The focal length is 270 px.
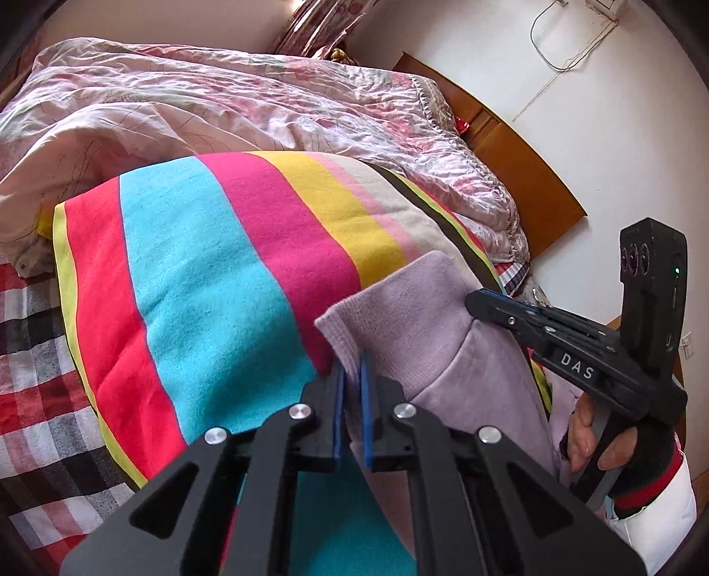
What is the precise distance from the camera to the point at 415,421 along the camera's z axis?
73mm

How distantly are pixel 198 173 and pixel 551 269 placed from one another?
1683 mm

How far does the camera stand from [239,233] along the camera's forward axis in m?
0.131

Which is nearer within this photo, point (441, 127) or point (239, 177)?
point (239, 177)

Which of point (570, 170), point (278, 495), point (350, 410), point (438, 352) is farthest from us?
point (570, 170)

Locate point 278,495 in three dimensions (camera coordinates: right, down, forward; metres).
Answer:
(-0.017, 0.046, 0.047)

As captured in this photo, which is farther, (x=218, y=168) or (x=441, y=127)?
(x=441, y=127)

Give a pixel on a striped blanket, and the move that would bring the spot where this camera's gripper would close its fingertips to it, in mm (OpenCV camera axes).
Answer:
[199,265], offset (-72, -46, -17)

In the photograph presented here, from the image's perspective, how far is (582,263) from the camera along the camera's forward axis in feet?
3.729

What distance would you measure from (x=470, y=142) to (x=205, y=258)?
1.664 m

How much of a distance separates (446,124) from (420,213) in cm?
133.4

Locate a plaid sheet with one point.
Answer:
(30, 354)

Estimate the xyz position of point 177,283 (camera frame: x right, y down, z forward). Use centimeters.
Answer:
(-8.0, -0.3, 10.6)

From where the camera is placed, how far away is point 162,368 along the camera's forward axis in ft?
0.296

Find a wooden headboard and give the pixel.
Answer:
[522, 164]

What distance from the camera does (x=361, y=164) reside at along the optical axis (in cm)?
27.3

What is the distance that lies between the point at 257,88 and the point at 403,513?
0.966 m

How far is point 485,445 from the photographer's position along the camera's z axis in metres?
0.061

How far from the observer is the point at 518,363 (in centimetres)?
16.8

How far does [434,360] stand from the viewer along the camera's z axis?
0.449 feet
